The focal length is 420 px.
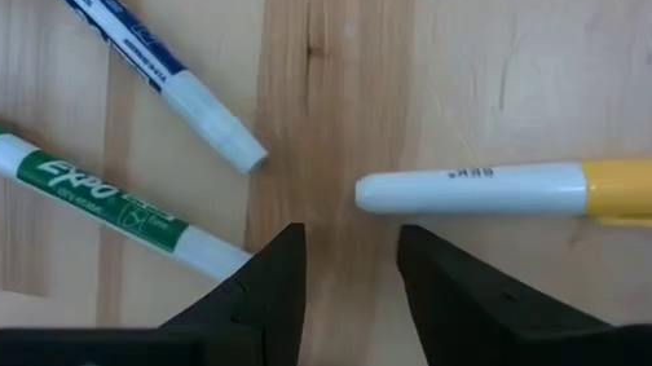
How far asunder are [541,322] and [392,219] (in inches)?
1.80

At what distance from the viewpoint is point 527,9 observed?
93 millimetres

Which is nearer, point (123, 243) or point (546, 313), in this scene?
point (546, 313)

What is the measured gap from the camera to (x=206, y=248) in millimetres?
101

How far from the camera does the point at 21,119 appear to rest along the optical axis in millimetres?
110

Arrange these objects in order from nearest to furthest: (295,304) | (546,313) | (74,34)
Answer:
(546,313), (295,304), (74,34)

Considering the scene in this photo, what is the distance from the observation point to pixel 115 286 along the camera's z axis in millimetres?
113

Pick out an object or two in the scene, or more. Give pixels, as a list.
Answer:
- green band [69,176]

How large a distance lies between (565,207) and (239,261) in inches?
2.89

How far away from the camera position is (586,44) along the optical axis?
0.093 m

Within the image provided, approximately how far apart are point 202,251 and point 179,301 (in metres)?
0.021

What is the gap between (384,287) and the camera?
0.343 ft

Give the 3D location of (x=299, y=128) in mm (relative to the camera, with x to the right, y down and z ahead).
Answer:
(-7, -13, 102)

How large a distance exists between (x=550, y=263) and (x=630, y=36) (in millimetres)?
53

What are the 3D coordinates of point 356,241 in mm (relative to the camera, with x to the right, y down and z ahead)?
(7, 14, 104)

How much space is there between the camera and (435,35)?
0.096m

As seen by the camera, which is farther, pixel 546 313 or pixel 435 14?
pixel 435 14

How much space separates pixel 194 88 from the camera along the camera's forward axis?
96 millimetres
